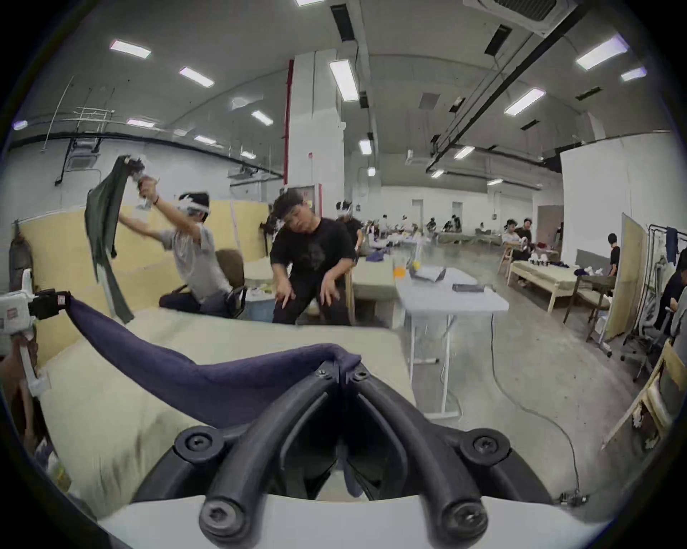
- What is the Euclidean distance between the surface at 452,345 and the surface at 310,173 in m? Answer in JSON.
- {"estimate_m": 3.71}
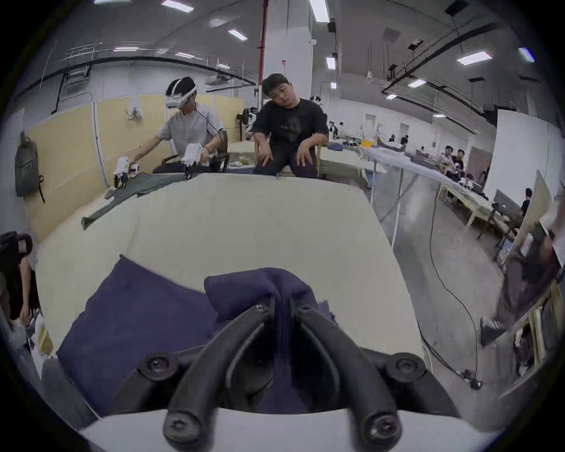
- What is the Euclidean distance between the surface at 226,108 and the surface at 228,215 in m? Answer in JSON.
- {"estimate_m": 2.97}
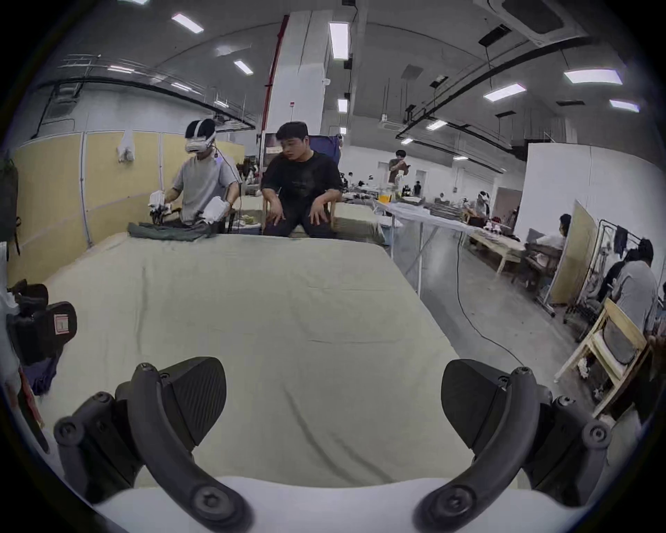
- What is the Euclidean distance between the surface at 207,408 and the surface at 310,290 in m? Answer in JSON.
- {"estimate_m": 0.53}
